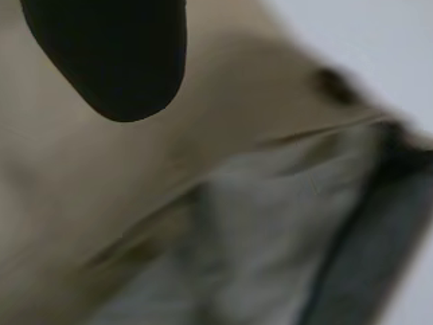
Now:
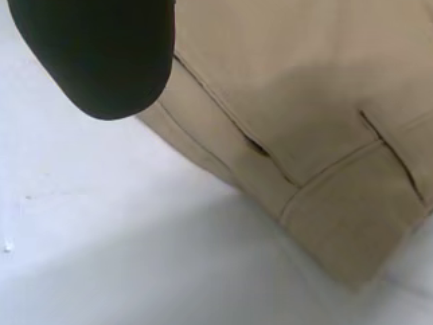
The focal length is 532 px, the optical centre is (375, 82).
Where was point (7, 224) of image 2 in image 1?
out of view
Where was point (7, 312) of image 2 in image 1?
out of view
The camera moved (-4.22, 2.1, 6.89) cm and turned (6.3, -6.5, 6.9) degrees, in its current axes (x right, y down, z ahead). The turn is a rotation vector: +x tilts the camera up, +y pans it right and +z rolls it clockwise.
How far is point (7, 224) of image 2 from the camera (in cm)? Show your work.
Match in image 1: out of view, so can't triangulate
Depth by eye ≈ 16.4 cm
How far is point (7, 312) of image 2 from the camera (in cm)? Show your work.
Match in image 1: out of view, so can't triangulate
Depth by eye ≈ 14.8 cm
